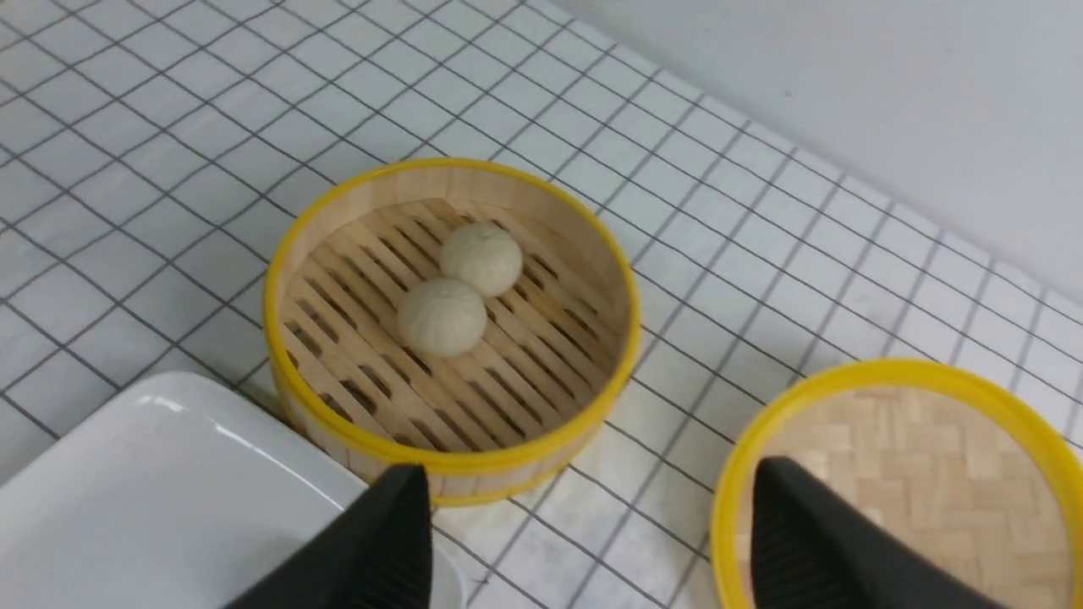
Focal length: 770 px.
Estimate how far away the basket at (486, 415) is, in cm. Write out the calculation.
Real size ≈ 21.4 cm
Opposite edges: (270, 268), (623, 385)
Size in the image = √((623 − 270)² + (385 − 268)²) = 372 px
Distance from the camera = focal length × real size ÷ size in the image = 770 × 21.4 ÷ 372 = 44.3 cm
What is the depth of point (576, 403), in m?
0.47
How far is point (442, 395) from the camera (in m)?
0.46
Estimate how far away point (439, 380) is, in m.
0.46
